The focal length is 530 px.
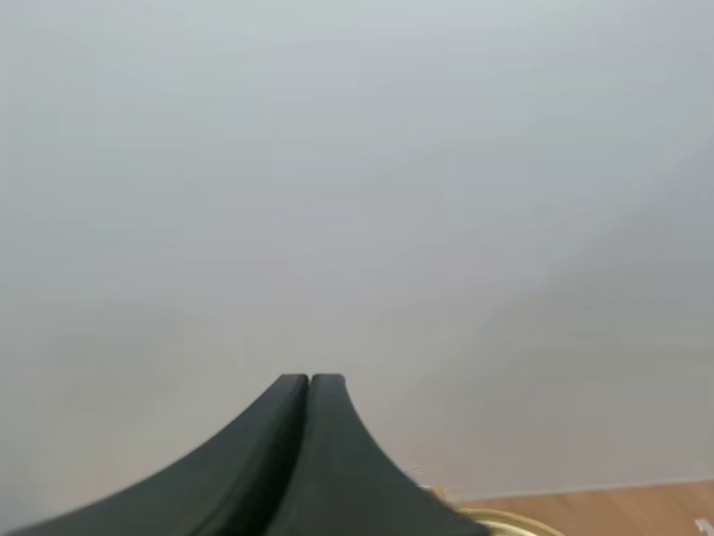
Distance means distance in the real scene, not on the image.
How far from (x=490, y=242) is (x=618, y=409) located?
22.4 cm

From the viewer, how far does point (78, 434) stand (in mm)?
541

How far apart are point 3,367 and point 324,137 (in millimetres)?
384

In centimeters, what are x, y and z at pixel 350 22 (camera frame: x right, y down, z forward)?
(-0.5, -20.7, 44.5)

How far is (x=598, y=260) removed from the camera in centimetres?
49.9

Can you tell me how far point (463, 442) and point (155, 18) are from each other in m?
0.485

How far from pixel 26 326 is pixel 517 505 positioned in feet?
1.697

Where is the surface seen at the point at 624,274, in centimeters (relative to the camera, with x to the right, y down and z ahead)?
(25.6, 0.6, 50.2)

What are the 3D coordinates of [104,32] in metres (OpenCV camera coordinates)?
(-0.209, -0.196, 0.441)

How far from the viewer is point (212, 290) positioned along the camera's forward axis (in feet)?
1.654

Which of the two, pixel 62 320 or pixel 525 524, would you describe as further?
pixel 62 320

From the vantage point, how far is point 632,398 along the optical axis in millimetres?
531

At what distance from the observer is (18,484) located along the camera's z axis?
21.79 inches

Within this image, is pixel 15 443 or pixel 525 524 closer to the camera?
pixel 525 524

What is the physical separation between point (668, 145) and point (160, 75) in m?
0.454

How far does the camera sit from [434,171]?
0.479 metres

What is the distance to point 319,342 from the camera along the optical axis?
0.519m

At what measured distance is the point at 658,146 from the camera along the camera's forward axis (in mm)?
474

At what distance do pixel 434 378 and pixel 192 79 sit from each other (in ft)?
1.161

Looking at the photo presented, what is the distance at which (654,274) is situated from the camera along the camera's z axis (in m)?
0.502
